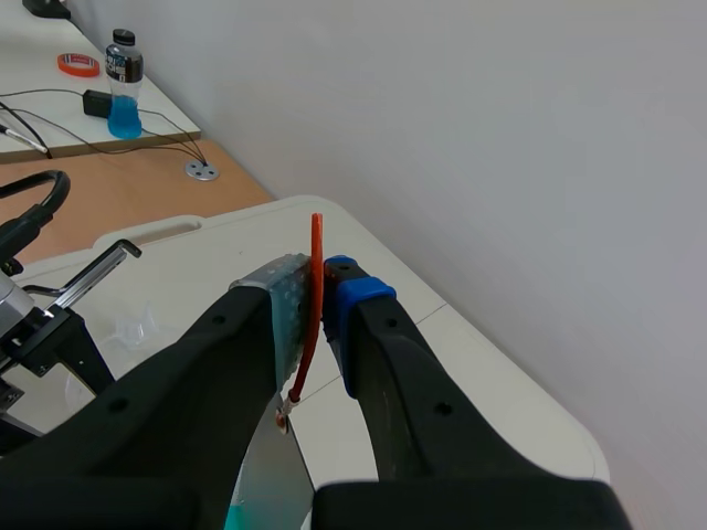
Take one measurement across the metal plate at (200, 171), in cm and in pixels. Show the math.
True size: about 7.6 cm
Edge pixels: (185, 166), (217, 176)
Size in the image = sqrt((217 - 185)^2 + (176 - 166)^2) = 34 px
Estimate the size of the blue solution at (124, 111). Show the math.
True size: about 9.4 cm
Edge pixels: (124, 96), (124, 138)
Size in the image = 138 - 96 = 42 px
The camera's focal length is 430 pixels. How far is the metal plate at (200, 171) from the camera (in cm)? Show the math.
Distance = focal length * true size / size in the image = 430 * 7.6 / 34 = 96.1 cm
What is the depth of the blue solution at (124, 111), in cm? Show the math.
Distance = focal length * true size / size in the image = 430 * 9.4 / 42 = 96.2 cm
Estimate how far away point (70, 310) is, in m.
0.21
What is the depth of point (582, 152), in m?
0.55
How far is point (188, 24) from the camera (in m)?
1.00
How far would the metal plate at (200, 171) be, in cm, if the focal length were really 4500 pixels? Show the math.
Distance = focal length * true size / size in the image = 4500 * 7.6 / 34 = 1005.9 cm
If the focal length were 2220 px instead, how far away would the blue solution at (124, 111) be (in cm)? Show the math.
Distance = focal length * true size / size in the image = 2220 * 9.4 / 42 = 496.9 cm
